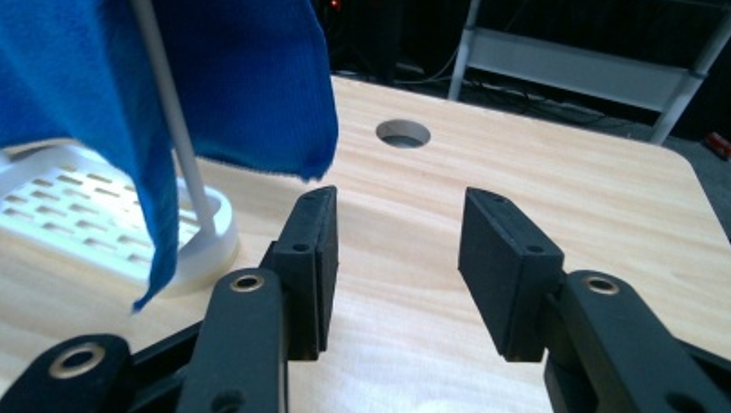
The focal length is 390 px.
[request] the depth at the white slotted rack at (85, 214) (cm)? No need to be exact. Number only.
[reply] 24
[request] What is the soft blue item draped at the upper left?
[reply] A blue cloth or towel
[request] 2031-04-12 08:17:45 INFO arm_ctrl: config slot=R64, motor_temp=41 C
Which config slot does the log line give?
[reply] R64
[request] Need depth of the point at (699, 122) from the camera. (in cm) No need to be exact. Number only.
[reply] 163
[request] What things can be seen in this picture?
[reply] A blue cloth hanging over a white stand with a slotted base, a light wood table with a round hole, a metal frame behind it, and black gripper fingers.
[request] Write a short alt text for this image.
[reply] A robot gripper reaches over a wooden tabletop beside a towel hanging on a white stand.
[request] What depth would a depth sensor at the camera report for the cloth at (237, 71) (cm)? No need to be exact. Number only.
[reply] 16
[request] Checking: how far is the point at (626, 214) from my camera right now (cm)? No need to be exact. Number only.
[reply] 29
